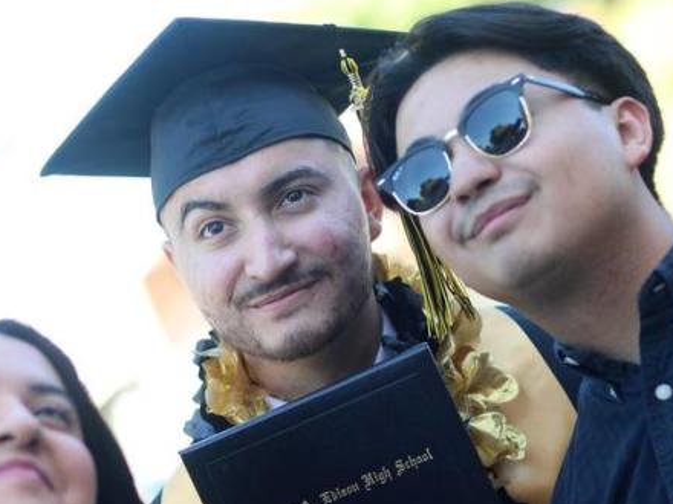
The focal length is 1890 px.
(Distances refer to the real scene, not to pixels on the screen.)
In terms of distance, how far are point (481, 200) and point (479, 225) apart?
0.13ft

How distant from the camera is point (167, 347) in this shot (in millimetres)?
14920

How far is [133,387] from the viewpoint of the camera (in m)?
12.3

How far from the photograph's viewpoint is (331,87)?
165 inches

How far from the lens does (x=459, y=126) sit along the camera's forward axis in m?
3.11

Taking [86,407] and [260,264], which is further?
[260,264]

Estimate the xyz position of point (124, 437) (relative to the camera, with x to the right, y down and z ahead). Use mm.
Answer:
(-1260, 1107, 11284)

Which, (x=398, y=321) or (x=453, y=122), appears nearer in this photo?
(x=453, y=122)

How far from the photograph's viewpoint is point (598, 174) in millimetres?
3058

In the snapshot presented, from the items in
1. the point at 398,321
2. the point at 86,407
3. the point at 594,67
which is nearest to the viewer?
the point at 86,407

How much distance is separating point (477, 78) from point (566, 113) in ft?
0.56

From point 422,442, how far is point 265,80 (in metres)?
1.00

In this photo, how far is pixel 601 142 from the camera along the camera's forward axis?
3.11 meters

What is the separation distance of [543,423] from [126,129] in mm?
1118

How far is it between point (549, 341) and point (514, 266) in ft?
3.12

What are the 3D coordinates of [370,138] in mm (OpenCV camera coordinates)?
(62, -205, 3409)

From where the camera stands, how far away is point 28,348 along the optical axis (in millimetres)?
2593

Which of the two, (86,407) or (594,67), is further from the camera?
(594,67)

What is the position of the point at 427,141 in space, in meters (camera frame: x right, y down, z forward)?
(0.15, -0.18, 3.14)

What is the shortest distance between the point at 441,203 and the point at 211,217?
0.87 m

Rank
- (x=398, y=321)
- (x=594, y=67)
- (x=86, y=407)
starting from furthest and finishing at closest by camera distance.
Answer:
(x=398, y=321), (x=594, y=67), (x=86, y=407)

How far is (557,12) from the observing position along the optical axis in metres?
3.32

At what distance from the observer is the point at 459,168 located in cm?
306
